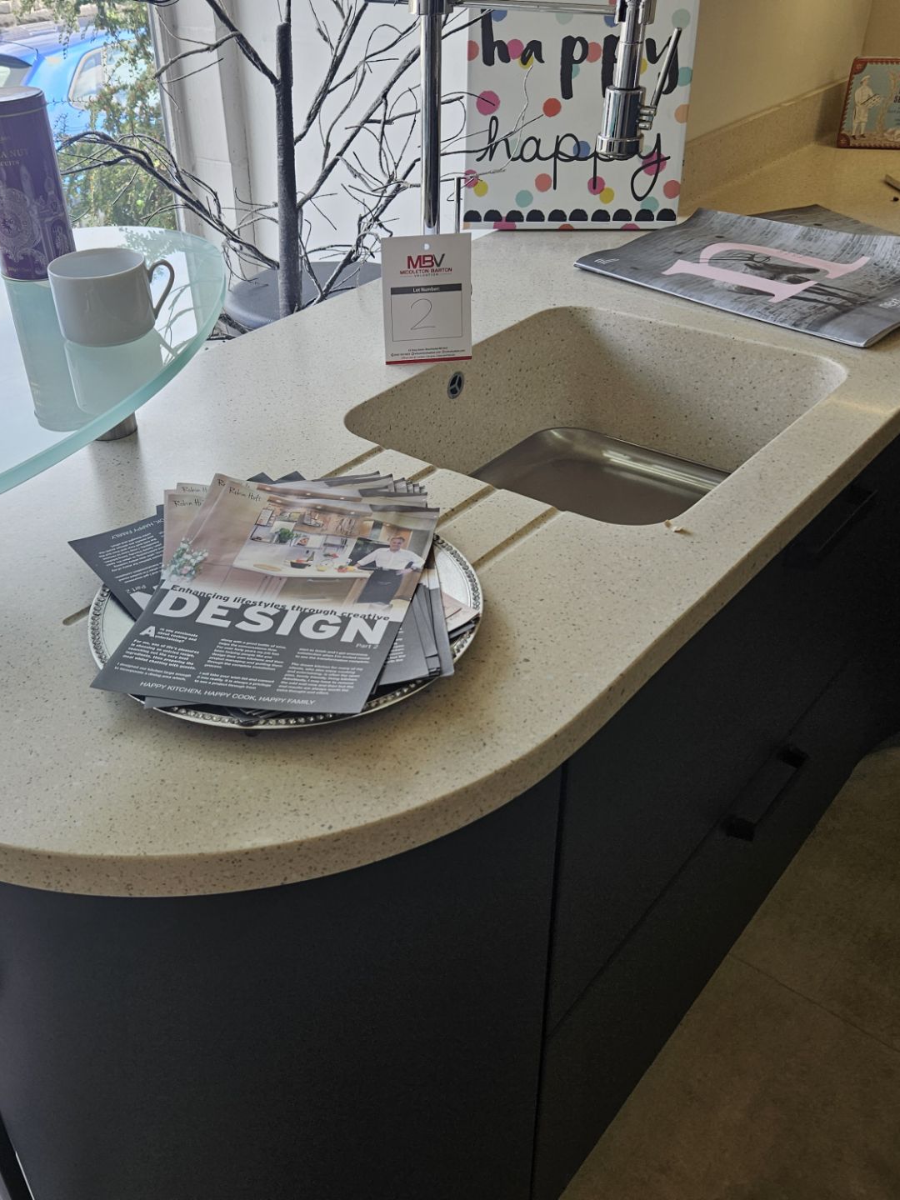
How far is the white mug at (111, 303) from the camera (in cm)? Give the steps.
Endpoints: (48, 276), (173, 276)
True span ≈ 13.0 cm
Span in the image = 173 - 48 = 125 px
Focal length ≈ 1080 px
Depth = focal length * true span / span in the image = 1080 * 13.0 / 125 = 112.3 cm
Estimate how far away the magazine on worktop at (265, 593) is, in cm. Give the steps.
Endpoints: (95, 686), (437, 512)
True span ≈ 27.7 cm
Span in the image = sqrt((437 - 95)^2 + (686 - 512)^2) = 384 px
Depth = focal length * true span / span in the image = 1080 * 27.7 / 384 = 77.9 cm
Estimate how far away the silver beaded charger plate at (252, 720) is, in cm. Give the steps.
Endpoints: (92, 663), (485, 608)
True span ≈ 28.7 cm
Span in the image = sqrt((485 - 92)^2 + (663 - 608)^2) = 397 px
Depth = focal length * true span / span in the image = 1080 * 28.7 / 397 = 78.1 cm
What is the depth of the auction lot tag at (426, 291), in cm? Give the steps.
Endpoints: (426, 234), (426, 361)
True span ≈ 14.1 cm
Span in the image = 361 - 234 = 127 px
Depth = focal length * true span / span in the image = 1080 * 14.1 / 127 = 119.9 cm
